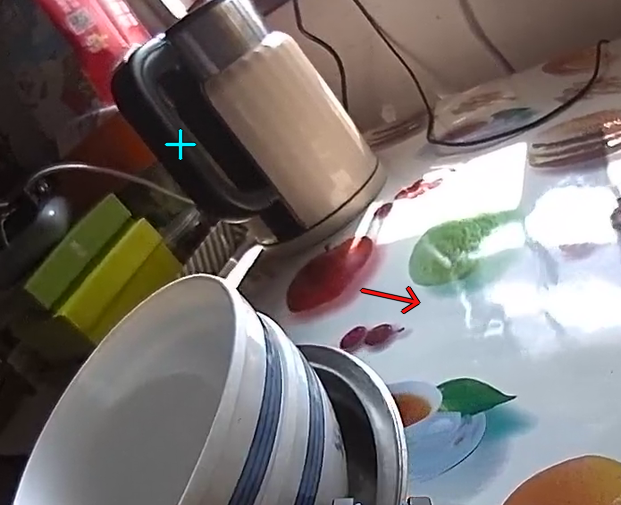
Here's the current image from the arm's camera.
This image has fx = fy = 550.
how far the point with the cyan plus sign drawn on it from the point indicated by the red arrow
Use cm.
21.1 cm.
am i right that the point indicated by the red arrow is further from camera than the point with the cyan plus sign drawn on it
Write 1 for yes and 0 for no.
0
